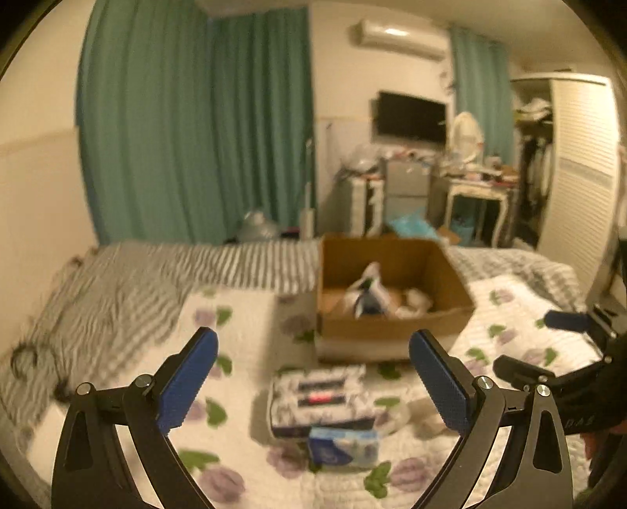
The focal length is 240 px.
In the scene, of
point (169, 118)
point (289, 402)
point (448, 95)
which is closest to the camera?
point (289, 402)

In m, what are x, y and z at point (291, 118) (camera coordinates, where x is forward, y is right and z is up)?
(1.883, -0.175, 1.293)

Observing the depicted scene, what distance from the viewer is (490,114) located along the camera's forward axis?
5.332 ft

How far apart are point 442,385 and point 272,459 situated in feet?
0.79

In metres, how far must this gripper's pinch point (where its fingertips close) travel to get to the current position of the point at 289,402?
0.15

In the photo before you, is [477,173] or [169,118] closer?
[169,118]

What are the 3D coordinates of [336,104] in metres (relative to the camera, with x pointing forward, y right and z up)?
(1.788, 0.220, 1.399)

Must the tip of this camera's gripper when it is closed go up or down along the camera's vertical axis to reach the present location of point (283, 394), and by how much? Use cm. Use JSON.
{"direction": "down", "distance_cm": 11.2}

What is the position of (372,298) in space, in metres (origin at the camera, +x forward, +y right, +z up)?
(0.291, 0.077, -0.043)

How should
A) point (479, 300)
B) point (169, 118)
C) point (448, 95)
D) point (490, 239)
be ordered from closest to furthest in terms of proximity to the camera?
point (479, 300) < point (169, 118) < point (448, 95) < point (490, 239)

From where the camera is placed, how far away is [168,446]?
0.145 feet

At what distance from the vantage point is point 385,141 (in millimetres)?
1904

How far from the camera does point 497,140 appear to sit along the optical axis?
175.6 centimetres

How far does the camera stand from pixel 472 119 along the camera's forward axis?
1.67 meters

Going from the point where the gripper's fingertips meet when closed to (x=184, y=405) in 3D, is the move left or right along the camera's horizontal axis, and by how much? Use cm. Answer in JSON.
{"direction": "left", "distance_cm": 4.7}

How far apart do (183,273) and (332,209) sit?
6.051 ft

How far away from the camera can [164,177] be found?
46.25 inches

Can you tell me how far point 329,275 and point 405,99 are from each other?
2.08m

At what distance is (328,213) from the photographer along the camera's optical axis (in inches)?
88.11

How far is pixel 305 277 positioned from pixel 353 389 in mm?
297

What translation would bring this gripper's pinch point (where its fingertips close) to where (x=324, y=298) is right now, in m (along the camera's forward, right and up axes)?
(0.309, 0.025, -0.030)

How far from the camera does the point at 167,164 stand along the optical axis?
3.888ft

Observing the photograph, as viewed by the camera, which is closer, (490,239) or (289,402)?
(289,402)

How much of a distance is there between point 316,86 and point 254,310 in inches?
82.59

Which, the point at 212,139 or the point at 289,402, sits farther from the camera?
the point at 212,139

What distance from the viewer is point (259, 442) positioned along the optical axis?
0.22 m

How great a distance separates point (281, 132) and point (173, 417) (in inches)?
89.07
